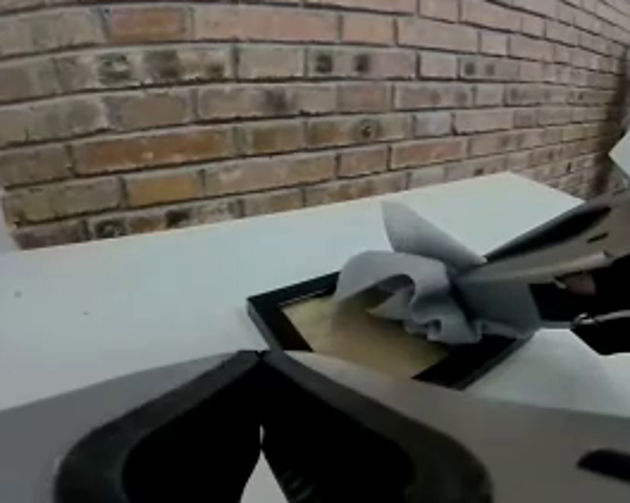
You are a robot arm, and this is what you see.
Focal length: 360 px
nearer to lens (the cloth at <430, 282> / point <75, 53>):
cloth at <430, 282>
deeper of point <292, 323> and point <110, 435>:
point <292, 323>
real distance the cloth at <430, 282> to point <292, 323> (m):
0.084
